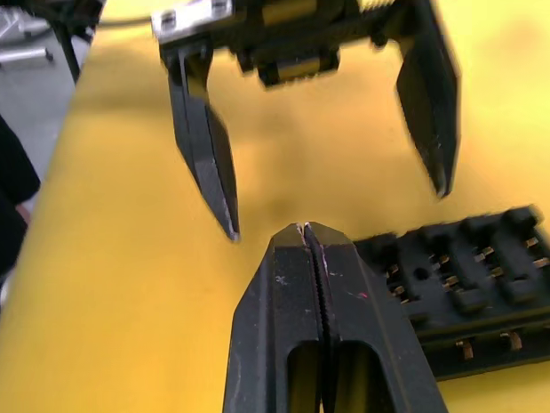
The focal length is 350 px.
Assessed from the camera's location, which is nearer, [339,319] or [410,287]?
[339,319]

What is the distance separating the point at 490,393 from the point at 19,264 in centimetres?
20.6

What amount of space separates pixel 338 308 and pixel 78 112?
0.834ft

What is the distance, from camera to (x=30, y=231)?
0.18 m

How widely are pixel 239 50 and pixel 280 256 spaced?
10.3 cm

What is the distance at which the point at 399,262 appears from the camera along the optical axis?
0.11 m

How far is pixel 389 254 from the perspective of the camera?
11.5cm

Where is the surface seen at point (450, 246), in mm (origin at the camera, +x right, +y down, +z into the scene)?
(56, 13, 112)

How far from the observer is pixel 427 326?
96mm

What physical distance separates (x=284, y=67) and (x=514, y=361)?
136mm

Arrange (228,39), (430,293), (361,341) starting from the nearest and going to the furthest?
(361,341) < (430,293) < (228,39)

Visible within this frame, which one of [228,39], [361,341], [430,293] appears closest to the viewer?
[361,341]

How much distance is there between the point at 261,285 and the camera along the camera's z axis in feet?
0.23

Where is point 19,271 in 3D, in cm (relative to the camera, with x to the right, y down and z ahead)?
(-12.4, 3.2, 16.5)

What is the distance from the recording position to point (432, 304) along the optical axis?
3.92 inches

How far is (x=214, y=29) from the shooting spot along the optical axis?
0.13m

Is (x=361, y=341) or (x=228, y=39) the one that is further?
(x=228, y=39)

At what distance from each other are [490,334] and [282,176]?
0.356 feet

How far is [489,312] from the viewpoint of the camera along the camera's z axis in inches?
3.87

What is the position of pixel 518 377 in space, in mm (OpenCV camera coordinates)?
(80, 56, 115)

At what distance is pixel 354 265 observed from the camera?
2.81 inches

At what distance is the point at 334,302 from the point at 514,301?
2.66 inches

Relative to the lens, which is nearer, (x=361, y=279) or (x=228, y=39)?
(x=361, y=279)
